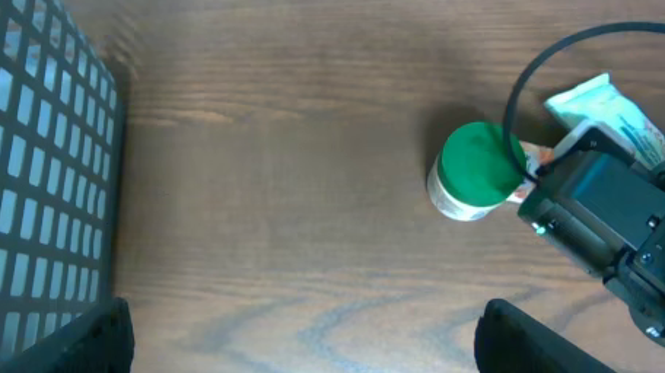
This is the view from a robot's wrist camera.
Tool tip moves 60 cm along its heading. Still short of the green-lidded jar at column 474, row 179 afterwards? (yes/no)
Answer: no
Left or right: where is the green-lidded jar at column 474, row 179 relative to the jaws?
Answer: right
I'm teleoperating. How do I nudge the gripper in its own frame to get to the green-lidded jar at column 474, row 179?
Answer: right: 13.5 cm, down: 10.4 cm, forward: 25.1 cm
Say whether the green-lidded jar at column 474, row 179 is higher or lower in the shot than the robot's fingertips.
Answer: higher
